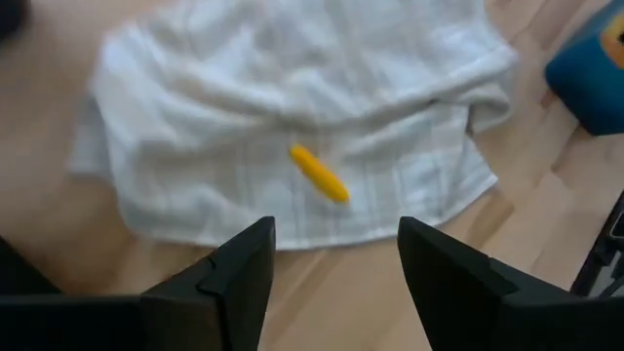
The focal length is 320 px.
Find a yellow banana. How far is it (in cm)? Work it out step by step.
Position in the image: (319, 175)
Opposite edges: (291, 146), (346, 202)
Apparent size = sqrt((346 - 291)**2 + (202 - 146)**2) = 78 px
Real size ~ 6.9 cm
Distance = focal length * real size / apparent size = 320 * 6.9 / 78 = 28.3 cm
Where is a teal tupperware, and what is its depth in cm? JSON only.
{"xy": [595, 67], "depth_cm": 33.4}
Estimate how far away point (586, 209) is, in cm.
36.5
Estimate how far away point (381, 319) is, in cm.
28.4
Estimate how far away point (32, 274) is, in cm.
21.7
